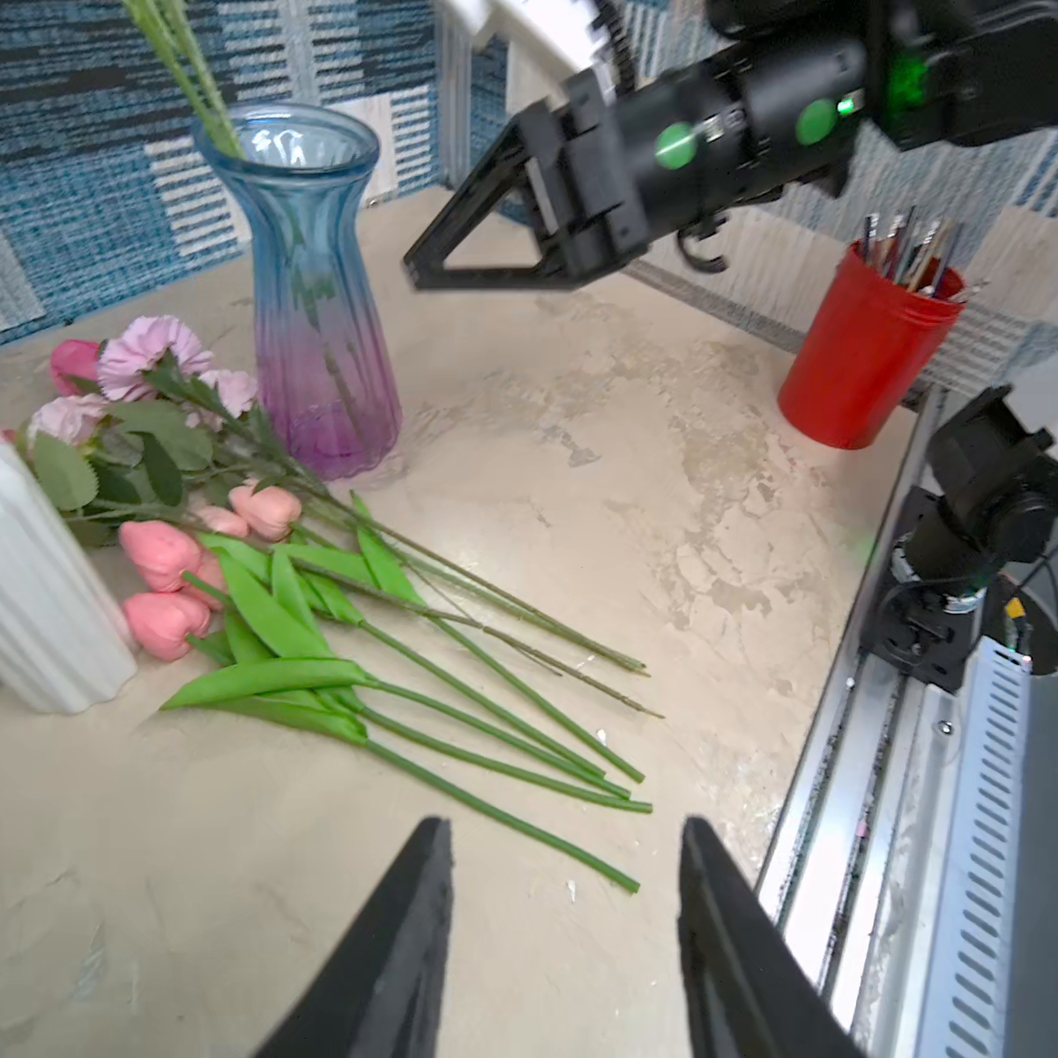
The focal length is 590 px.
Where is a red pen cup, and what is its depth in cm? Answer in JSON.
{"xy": [875, 336], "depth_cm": 51.8}
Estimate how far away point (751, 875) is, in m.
0.331
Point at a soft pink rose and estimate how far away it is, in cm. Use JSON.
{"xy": [152, 336], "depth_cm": 40.4}
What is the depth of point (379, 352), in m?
0.438
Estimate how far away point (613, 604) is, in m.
0.436
